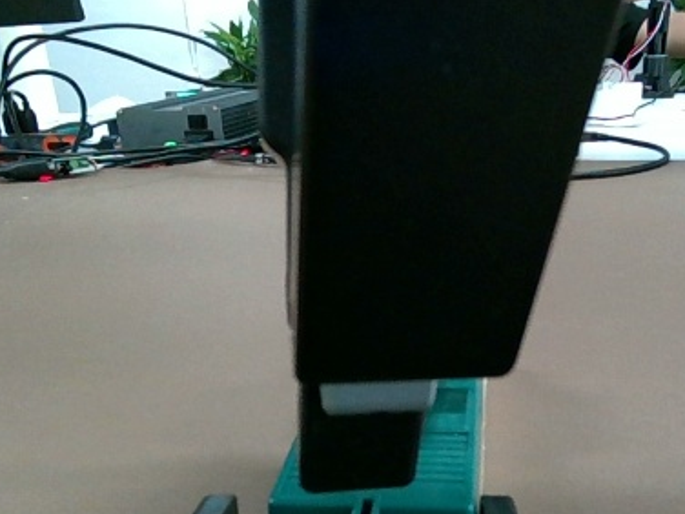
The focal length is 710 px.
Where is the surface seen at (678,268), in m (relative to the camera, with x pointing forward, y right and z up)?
(0.341, 0.170, -0.006)

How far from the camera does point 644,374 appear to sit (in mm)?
241

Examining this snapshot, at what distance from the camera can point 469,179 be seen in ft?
0.277

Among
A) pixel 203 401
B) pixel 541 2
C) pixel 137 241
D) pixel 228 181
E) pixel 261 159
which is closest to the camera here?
pixel 541 2

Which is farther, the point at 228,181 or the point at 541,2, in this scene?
the point at 228,181

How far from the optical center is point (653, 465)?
190 millimetres

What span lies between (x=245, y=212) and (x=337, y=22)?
0.449m

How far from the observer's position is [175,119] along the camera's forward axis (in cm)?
76.5

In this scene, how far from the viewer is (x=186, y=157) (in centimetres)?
71.8

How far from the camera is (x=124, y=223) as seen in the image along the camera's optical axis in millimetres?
512

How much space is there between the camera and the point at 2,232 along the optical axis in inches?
20.26

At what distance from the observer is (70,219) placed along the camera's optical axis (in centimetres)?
53.6

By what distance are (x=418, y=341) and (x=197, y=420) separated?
16.0 centimetres

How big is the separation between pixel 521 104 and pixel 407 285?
2.7cm

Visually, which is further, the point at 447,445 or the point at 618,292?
the point at 618,292

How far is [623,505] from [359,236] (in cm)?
13.2

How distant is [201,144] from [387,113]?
0.635 metres

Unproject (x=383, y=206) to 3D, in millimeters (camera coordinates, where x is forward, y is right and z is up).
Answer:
(85, 5, 6)

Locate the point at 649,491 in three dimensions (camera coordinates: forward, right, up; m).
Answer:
(0.179, 0.082, -0.063)

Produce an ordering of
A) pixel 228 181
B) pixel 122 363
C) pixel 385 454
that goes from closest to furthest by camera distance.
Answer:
pixel 385 454 < pixel 122 363 < pixel 228 181

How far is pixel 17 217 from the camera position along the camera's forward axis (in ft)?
1.822

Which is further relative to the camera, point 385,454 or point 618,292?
point 618,292

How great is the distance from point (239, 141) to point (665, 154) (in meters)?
0.391
